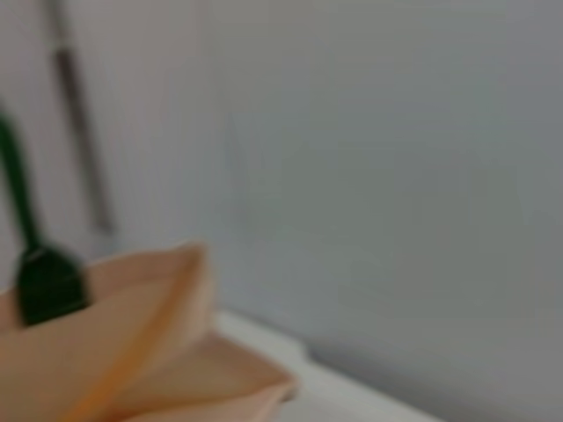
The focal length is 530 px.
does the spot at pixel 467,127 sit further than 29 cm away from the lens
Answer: Yes
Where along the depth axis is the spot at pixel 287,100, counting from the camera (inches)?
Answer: 19.2 in
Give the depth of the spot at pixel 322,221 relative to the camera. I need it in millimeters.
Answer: 502 mm
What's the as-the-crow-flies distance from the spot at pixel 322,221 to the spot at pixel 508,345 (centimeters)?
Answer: 18.9 cm
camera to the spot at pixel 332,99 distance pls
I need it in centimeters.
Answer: 45.1 cm
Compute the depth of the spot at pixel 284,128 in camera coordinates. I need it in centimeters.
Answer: 50.1 cm
